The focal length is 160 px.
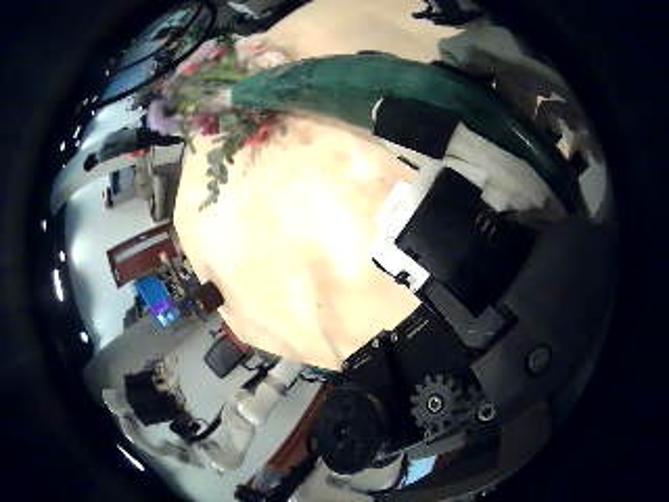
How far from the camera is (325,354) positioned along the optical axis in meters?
0.356

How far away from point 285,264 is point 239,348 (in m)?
2.412

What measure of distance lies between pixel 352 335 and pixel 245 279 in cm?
29.6

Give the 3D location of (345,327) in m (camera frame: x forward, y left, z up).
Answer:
(0.275, -0.031, -0.150)

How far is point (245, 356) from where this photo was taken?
5.754 feet

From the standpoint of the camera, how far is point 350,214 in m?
0.191

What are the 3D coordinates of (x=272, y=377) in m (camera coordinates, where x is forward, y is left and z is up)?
(0.467, 0.214, -0.493)

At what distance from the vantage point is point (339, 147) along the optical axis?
0.163 m

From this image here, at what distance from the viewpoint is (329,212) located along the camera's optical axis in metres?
0.202

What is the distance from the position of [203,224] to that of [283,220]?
0.344m

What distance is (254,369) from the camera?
1391 millimetres

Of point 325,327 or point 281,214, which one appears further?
point 325,327

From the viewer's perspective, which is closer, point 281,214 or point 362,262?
point 362,262

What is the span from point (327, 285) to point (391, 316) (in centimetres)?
11.4

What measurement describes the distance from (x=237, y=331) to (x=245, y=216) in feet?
2.303

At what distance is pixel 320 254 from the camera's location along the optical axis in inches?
9.24

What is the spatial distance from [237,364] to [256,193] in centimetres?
247.9

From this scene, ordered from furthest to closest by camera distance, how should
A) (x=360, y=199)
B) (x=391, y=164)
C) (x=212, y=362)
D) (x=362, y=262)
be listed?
1. (x=212, y=362)
2. (x=362, y=262)
3. (x=360, y=199)
4. (x=391, y=164)

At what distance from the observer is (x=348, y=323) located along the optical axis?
0.880ft

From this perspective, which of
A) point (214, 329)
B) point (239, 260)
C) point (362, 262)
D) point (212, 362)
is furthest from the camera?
point (214, 329)

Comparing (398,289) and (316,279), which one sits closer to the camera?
(398,289)

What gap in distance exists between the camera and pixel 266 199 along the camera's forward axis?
0.242 m

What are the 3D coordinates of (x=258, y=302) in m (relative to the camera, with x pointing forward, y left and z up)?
(0.400, 0.197, -0.152)
